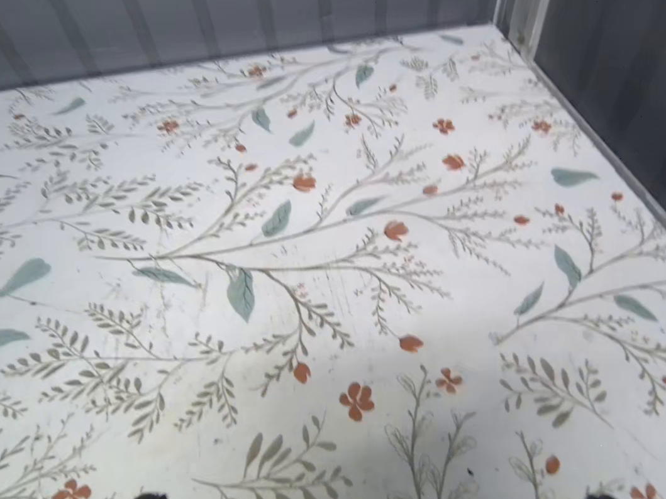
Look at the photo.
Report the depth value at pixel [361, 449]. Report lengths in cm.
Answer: 18.6 centimetres.
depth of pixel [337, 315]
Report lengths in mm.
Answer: 231 millimetres.
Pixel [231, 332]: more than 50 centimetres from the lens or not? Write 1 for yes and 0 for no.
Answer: 0
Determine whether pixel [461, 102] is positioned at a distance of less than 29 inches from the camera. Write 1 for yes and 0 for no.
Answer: 1
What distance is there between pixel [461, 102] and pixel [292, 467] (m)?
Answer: 0.288 metres.
